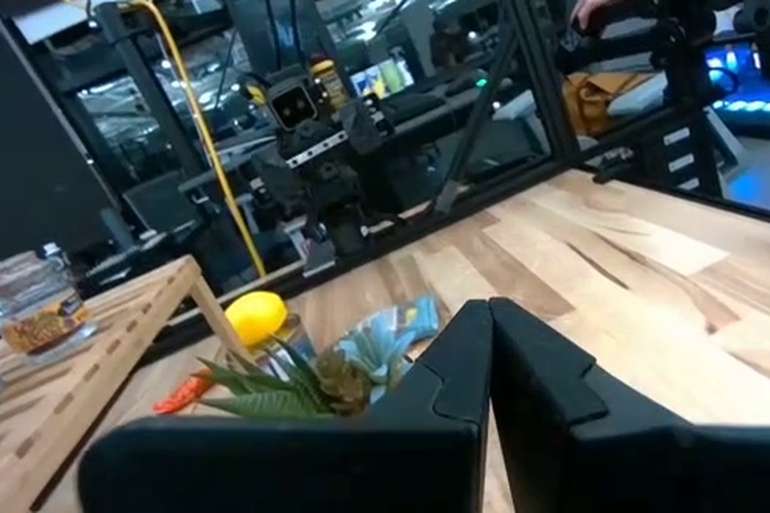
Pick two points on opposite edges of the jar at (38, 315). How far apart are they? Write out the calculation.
Actual size ≈ 5.6 cm
Opposite edges: (11, 259), (53, 347)
Apparent size = √((53 - 11)² + (347 - 259)²) = 98 px
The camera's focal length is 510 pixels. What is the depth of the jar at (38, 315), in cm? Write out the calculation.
Depth = focal length · actual size / apparent size = 510 · 5.6 / 98 = 29.1 cm
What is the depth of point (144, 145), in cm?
305.8
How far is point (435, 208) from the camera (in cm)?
78.8
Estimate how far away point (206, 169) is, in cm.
115.4
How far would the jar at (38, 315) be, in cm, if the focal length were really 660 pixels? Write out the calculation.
Depth = focal length · actual size / apparent size = 660 · 5.6 / 98 = 37.7 cm
